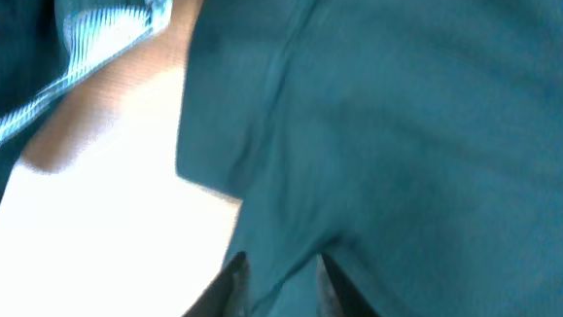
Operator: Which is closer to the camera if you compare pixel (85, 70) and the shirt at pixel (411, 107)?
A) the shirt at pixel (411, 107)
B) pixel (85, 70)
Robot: B)
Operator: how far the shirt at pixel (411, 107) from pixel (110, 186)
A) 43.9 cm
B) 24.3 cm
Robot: B)
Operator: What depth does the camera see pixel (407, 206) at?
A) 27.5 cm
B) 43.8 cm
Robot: A)
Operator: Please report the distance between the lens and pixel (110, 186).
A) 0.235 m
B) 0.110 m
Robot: A)
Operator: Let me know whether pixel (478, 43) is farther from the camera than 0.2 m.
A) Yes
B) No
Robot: A)
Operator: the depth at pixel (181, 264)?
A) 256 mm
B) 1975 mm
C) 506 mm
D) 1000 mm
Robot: A)
